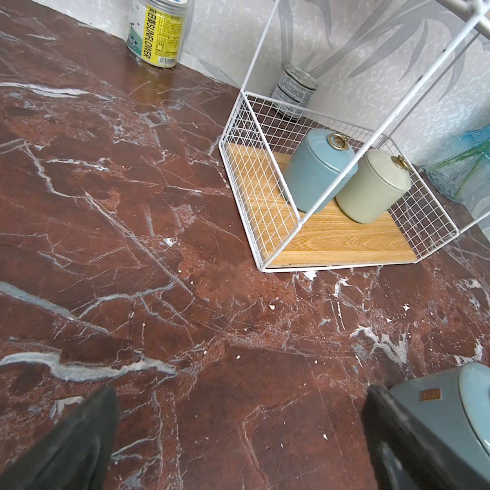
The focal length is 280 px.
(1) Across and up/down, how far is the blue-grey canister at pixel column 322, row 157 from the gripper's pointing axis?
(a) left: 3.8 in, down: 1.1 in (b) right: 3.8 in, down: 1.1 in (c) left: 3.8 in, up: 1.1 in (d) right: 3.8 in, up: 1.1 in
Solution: (d)
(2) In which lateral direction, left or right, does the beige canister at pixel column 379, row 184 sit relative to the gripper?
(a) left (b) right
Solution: (b)
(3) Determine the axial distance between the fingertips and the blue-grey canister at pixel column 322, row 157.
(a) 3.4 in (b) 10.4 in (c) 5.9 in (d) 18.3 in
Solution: (b)
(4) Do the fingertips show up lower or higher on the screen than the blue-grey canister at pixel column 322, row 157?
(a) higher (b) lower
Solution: (b)
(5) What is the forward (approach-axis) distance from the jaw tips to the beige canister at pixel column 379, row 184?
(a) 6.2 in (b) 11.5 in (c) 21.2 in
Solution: (b)
